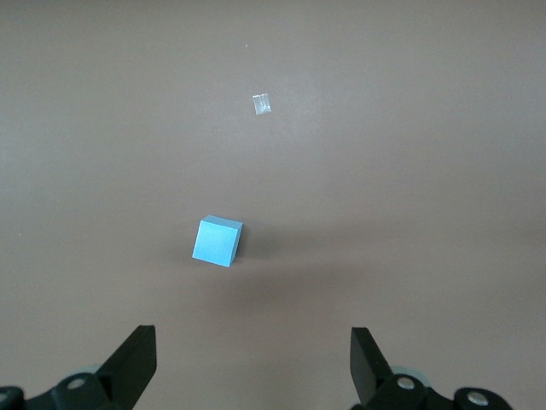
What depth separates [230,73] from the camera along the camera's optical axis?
1.710 ft

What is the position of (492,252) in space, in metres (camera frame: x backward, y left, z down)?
(-0.561, -0.371, 0.075)

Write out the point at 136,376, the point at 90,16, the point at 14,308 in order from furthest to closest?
1. the point at 14,308
2. the point at 90,16
3. the point at 136,376

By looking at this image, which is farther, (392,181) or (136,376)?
(392,181)

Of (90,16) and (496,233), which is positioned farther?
(496,233)

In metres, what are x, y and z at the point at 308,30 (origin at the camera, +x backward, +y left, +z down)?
(-0.508, -0.051, -0.276)

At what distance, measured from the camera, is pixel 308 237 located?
1.847ft

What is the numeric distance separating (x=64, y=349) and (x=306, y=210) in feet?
1.693

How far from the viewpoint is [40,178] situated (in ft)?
1.824

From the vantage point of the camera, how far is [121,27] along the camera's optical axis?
1.683 feet

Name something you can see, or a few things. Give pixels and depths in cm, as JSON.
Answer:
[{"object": "small pale scrap", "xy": [262, 103], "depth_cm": 52.8}]

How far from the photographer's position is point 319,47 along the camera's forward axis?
1.679ft

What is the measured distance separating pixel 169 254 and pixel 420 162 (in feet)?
1.474

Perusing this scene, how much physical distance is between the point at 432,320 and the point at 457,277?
90 millimetres

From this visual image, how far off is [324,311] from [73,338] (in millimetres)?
462

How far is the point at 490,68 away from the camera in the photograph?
0.512 m

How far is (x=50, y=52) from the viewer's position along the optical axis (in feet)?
1.711

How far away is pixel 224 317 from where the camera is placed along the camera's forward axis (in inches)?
23.22
